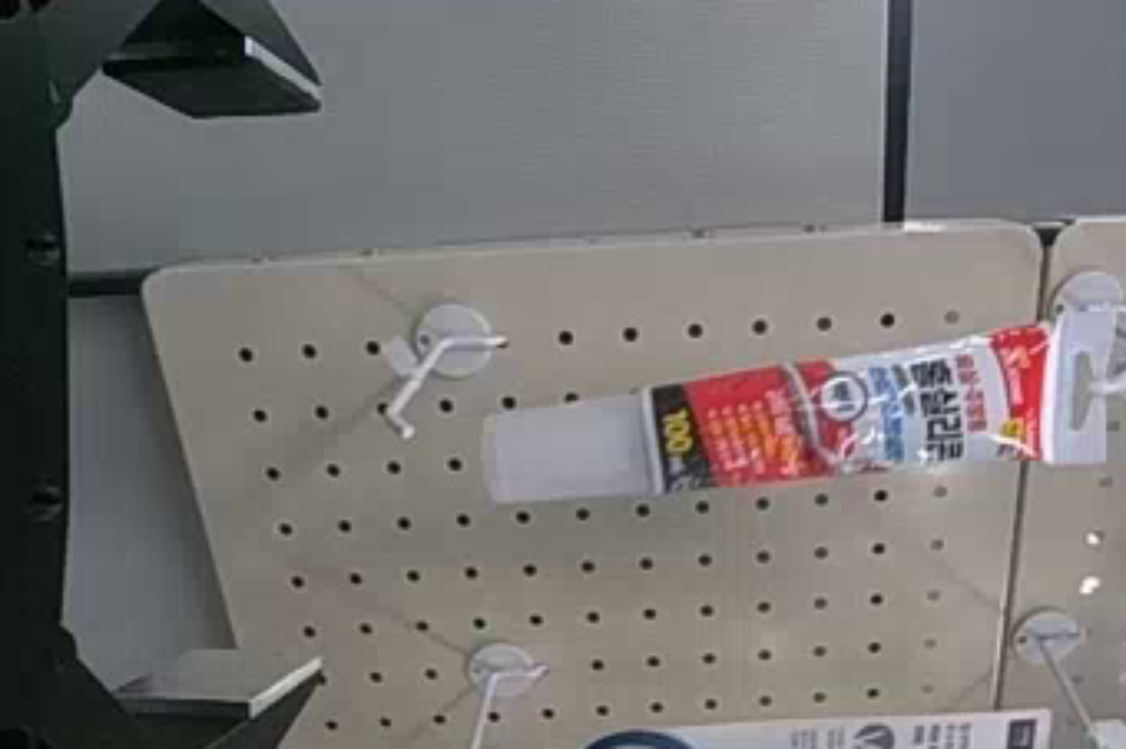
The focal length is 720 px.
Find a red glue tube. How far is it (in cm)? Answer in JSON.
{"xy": [958, 402], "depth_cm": 22.4}
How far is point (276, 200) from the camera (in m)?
0.33
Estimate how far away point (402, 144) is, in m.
0.32
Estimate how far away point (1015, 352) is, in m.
0.23
